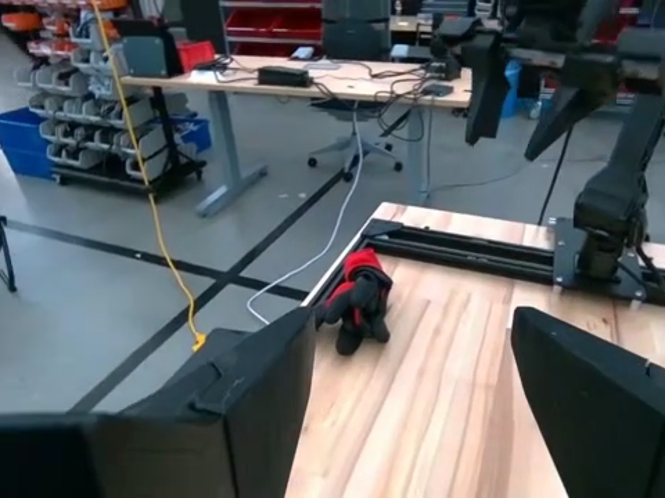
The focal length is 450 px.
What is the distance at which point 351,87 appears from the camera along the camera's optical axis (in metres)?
2.07

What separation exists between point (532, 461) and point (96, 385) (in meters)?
1.67

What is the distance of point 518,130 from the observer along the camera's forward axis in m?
3.79

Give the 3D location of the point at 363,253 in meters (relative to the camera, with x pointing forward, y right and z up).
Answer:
(0.664, 0.048, -0.007)

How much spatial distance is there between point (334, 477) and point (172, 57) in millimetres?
2430

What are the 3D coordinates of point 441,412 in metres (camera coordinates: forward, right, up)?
(0.483, 0.121, -0.181)

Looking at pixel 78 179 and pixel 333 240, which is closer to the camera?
pixel 333 240

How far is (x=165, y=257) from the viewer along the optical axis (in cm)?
239.5

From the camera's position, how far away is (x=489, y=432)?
1.496 feet

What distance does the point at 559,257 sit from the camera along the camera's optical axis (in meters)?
0.67

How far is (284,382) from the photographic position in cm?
8.3

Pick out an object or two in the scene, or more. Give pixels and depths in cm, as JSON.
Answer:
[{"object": "red-and-black gloves", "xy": [356, 298], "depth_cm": 57.4}]

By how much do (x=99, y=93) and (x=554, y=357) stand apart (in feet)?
10.02

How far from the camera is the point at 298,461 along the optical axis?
0.45 m

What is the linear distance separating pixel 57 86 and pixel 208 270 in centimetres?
155.2

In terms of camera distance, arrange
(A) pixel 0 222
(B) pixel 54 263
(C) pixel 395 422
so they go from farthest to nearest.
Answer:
(B) pixel 54 263 → (A) pixel 0 222 → (C) pixel 395 422

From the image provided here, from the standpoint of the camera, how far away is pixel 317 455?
455 mm
